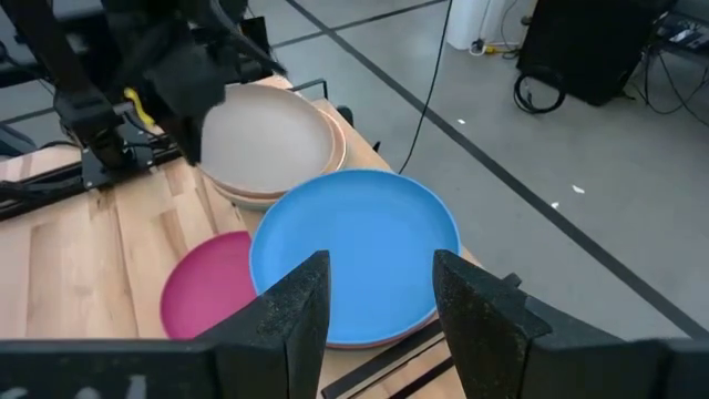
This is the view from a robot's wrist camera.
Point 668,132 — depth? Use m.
2.15m

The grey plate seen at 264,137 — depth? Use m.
0.51m

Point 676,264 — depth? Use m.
1.55m

